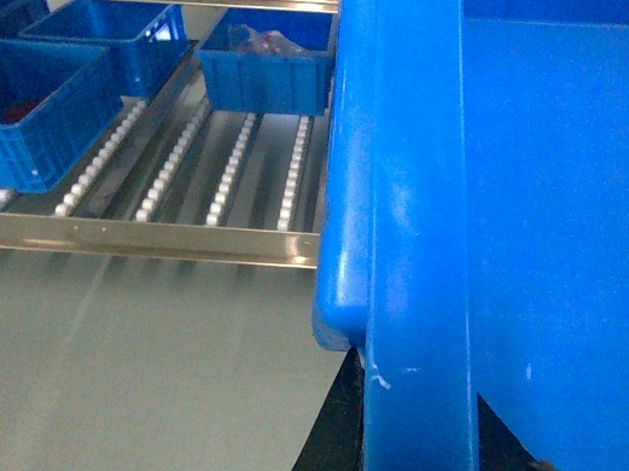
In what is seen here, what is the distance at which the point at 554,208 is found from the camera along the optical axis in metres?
0.238

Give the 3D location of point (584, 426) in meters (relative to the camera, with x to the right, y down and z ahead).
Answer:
(0.117, 0.083, 0.201)

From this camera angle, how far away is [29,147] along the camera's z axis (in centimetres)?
103.6

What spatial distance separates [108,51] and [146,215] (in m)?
0.521

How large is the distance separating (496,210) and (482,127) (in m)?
0.043

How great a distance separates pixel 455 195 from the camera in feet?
0.235

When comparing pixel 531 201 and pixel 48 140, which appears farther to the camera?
pixel 48 140

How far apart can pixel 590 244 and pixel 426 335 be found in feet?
0.671

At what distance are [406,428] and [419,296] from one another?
0.018 meters

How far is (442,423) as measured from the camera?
6.4cm

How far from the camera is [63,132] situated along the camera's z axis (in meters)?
1.134

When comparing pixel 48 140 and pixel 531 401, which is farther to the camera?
pixel 48 140

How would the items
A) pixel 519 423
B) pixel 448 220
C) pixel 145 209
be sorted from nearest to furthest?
pixel 448 220
pixel 519 423
pixel 145 209

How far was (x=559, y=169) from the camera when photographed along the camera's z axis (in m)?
0.244

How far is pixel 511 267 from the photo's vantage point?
0.230 metres

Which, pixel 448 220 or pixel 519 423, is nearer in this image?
pixel 448 220

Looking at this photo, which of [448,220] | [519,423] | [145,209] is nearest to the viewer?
[448,220]

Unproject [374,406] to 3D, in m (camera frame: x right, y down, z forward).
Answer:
(0.008, 0.023, 0.066)

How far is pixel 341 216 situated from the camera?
7.5 cm

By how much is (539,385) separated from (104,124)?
131.9 cm

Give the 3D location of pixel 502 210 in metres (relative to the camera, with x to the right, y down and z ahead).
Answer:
(0.094, -0.012, 0.238)

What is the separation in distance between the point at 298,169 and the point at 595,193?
951 mm

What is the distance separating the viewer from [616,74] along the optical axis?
25.8 cm
